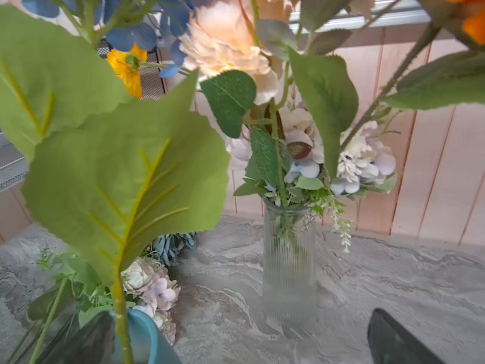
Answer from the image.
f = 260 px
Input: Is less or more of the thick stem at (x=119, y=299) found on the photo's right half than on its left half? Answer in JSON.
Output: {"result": "less"}
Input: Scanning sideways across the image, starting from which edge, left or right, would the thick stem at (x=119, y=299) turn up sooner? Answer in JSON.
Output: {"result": "left"}
